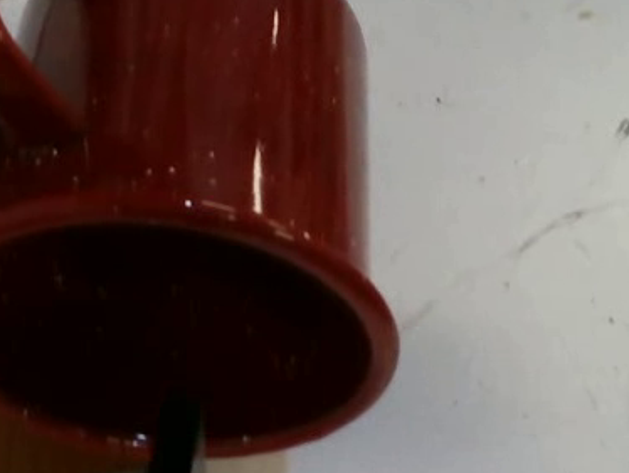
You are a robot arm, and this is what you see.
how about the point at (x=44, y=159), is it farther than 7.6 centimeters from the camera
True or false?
True

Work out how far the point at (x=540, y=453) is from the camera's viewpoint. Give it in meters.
It's about 0.296 meters away.

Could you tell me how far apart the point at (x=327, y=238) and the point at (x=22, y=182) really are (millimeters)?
Just about 58 millimeters.

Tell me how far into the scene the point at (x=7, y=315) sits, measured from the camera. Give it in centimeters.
The point at (x=7, y=315) sits about 24.3 centimeters away.

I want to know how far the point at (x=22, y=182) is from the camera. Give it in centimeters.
Around 18.7 centimeters.

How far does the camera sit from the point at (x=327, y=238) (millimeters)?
188 millimeters or so.

